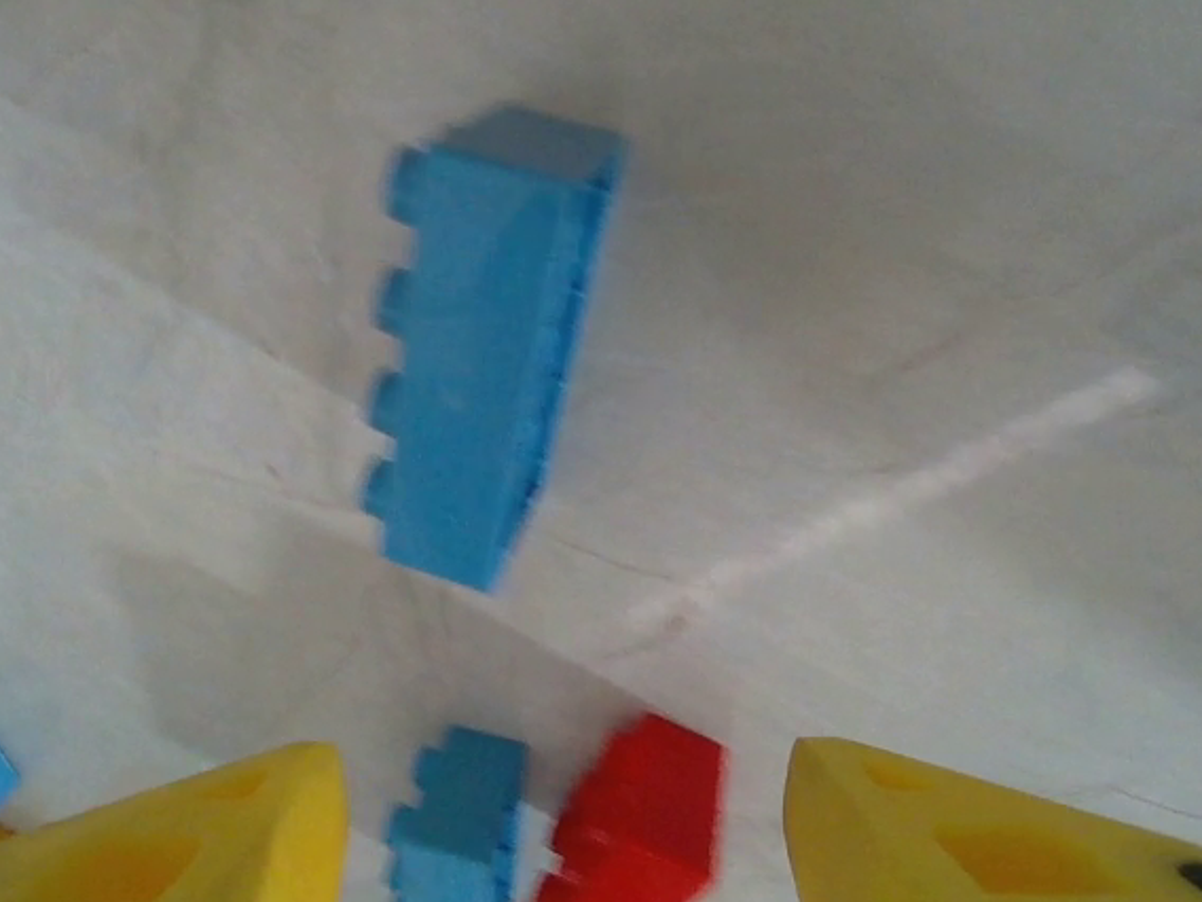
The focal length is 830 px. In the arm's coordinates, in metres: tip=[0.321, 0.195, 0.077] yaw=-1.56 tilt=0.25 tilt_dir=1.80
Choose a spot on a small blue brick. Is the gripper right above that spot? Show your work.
Small blue brick: at (456, 850)
Going straight down, the gripper lands at: (648, 490)
Offset right in the image ≈ -0.032 m
Offset up in the image ≈ -0.074 m
Image right, in the arm's axes = (cos(yaw), sin(yaw)) = (cos(-1.56), sin(-1.56)) = (0.011, -1.000)
Image up, in the arm's axes = (-sin(yaw), cos(yaw)) = (1.000, 0.011)
Move = offset right * image right + offset up * image up = -0.032 * (0.011, -1.000) + (-0.074) * (1.000, 0.011) = (-0.074, 0.031) m
Goal = tip + move = (0.321, 0.195) + (-0.074, 0.031) = (0.247, 0.226) m
Distance to move = sqrt((-0.074)^2 + 0.031^2) = 0.080 m
Lined up (within 0.02 m)? 0.080 >= 0.02, so no
